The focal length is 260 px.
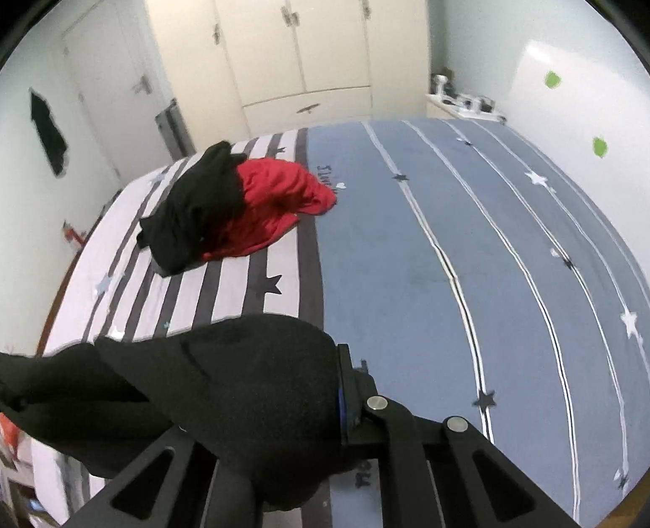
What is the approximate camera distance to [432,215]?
0.564 meters

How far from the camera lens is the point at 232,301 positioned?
1.610 feet

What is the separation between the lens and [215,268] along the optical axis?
550mm

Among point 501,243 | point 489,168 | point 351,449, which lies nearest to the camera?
point 351,449

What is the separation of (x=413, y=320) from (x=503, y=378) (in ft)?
0.626

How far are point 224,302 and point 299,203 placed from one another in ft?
0.927

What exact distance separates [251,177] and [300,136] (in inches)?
18.47

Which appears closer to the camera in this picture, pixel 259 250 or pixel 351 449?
pixel 351 449

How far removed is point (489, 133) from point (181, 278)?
1.228 meters

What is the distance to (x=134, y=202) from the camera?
0.832 meters

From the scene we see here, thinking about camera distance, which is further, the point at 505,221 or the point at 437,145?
the point at 437,145

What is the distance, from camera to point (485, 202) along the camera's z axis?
0.564 meters

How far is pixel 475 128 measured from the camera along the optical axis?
85.5 cm

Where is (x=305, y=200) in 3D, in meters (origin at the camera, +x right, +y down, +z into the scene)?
(-0.046, -0.150, 0.600)

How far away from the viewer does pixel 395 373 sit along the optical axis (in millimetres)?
363

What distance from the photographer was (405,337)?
0.397 meters

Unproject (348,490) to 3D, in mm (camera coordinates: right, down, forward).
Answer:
(34, 313, 255)

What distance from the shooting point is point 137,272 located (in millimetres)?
579

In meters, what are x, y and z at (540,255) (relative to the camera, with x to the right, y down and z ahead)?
(0.489, -0.028, 0.436)

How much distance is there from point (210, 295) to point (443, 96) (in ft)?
4.904

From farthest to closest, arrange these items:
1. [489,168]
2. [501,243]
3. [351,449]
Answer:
[489,168], [501,243], [351,449]

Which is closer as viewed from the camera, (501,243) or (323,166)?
(501,243)

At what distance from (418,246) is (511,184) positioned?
0.432m
